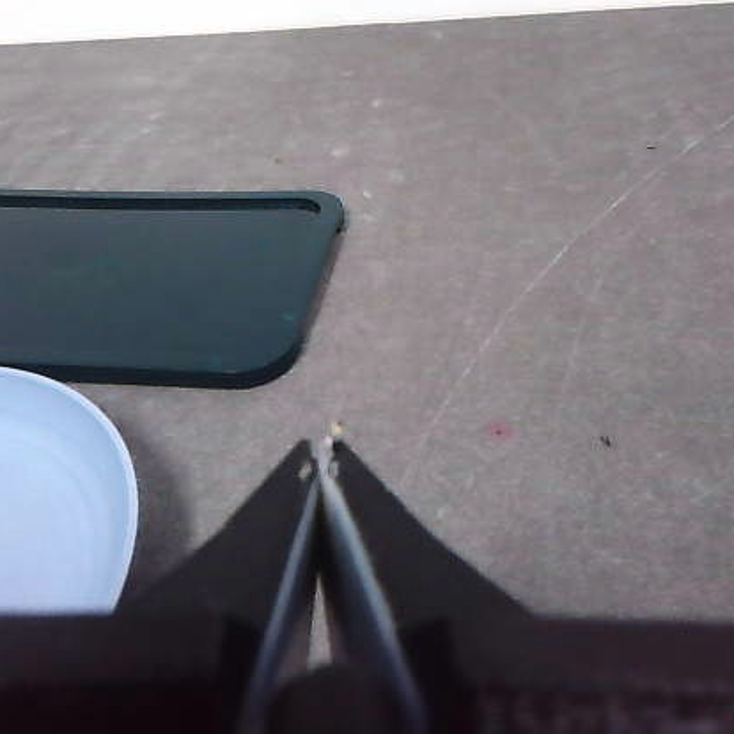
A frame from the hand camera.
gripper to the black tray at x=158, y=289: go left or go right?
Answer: left
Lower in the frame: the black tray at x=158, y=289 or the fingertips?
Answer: the fingertips
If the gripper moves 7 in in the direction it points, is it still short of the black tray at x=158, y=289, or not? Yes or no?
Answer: yes
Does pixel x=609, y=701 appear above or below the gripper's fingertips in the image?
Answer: below
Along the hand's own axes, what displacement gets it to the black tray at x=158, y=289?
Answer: left 3.1 in, down 2.4 in, forward 10.3 in
